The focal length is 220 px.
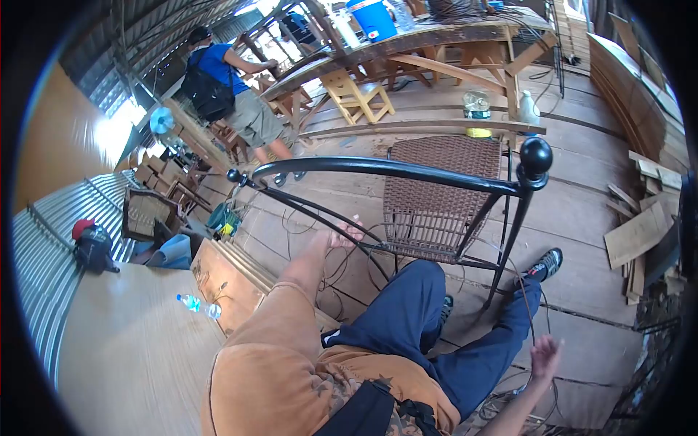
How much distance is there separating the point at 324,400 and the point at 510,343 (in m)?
0.499

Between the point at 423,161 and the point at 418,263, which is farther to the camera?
the point at 423,161

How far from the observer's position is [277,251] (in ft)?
4.920

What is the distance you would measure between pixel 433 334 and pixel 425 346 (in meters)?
0.052

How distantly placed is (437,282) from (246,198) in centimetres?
230.1

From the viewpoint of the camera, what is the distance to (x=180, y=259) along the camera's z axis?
1.332 meters

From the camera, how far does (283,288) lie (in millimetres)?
328

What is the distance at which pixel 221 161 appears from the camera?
2486 mm

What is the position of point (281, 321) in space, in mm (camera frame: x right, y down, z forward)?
(-90, 117, 242)

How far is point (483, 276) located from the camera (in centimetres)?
82.7

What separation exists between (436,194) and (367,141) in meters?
1.209

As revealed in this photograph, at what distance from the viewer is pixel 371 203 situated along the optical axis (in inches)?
52.88

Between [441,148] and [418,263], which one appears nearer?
[418,263]

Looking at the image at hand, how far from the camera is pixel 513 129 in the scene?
846 millimetres

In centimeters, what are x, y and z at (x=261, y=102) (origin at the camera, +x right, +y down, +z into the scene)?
(-68.0, -88.2, 133.6)

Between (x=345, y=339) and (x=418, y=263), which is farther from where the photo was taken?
(x=418, y=263)

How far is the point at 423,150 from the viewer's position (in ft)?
2.219

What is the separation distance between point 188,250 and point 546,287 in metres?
2.192

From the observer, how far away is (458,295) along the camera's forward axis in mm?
835

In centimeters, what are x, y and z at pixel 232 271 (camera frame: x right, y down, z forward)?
(-68.6, 25.9, 109.4)

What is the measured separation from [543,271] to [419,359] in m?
0.612

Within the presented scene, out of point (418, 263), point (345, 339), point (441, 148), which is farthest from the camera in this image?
point (441, 148)

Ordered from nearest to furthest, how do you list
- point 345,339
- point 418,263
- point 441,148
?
point 345,339
point 418,263
point 441,148
